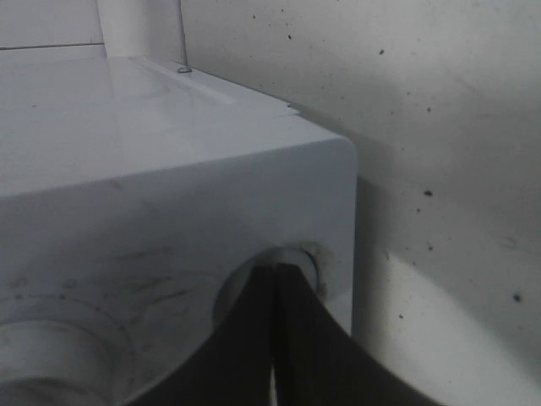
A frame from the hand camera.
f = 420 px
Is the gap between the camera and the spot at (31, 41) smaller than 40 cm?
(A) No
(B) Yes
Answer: A
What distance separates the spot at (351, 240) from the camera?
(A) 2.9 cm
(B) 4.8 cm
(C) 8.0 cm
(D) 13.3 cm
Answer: D
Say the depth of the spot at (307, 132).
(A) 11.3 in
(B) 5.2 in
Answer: B
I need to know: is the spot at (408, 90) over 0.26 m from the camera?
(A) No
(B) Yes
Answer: A
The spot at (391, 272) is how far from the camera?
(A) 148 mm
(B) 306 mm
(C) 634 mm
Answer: A
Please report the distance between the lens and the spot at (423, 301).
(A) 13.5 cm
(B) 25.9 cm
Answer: A
